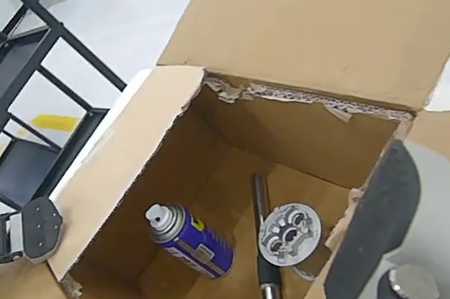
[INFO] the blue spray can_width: 4.2 centimeters
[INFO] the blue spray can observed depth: 42.1 centimeters
